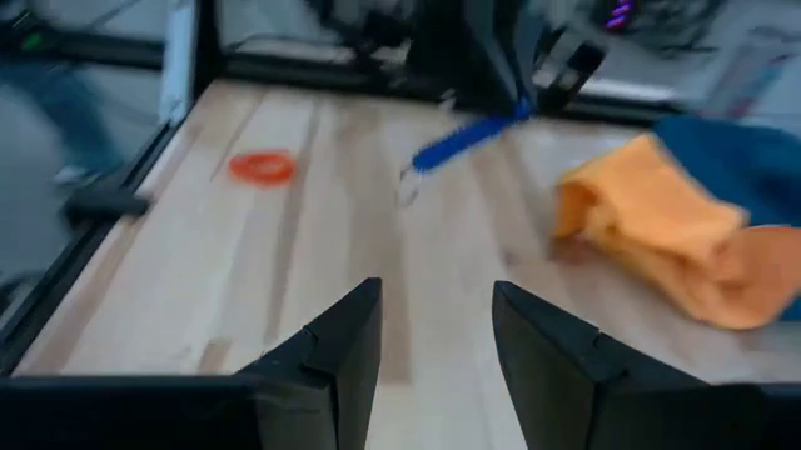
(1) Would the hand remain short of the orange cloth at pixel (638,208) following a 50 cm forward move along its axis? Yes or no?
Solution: No.
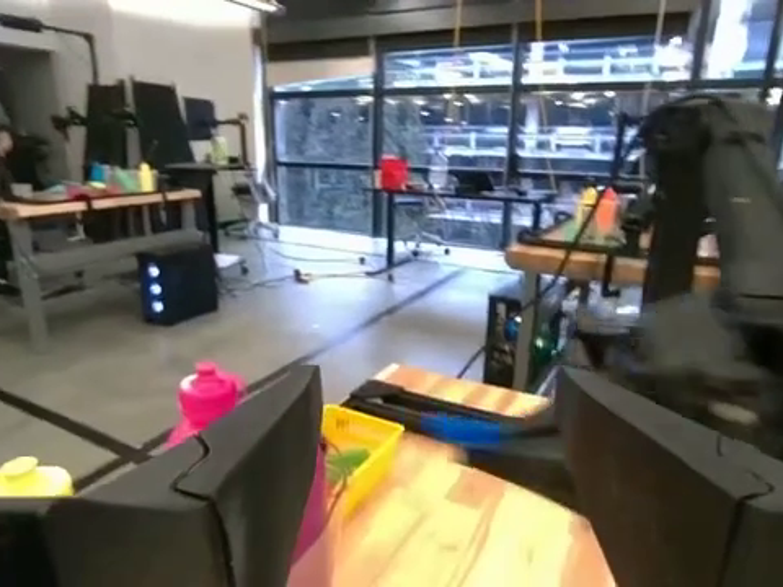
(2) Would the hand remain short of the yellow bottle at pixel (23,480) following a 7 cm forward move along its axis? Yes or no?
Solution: Yes.
